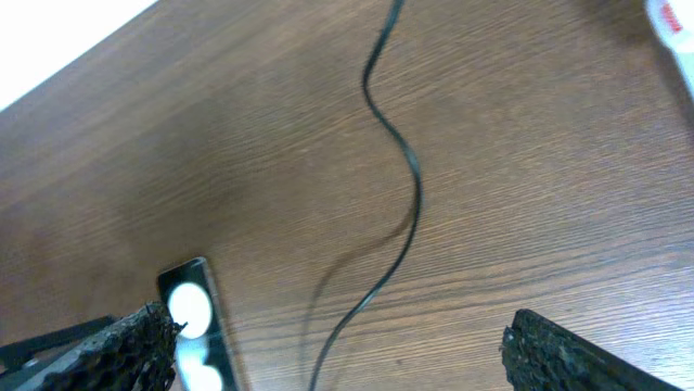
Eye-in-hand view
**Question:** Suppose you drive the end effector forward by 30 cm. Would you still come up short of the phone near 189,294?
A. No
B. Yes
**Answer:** A

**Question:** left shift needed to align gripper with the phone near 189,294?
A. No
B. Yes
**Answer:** B

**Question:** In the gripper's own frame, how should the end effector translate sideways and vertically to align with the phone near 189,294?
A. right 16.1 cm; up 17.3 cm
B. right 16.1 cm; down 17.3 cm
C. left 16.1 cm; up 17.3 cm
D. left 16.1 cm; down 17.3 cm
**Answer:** D

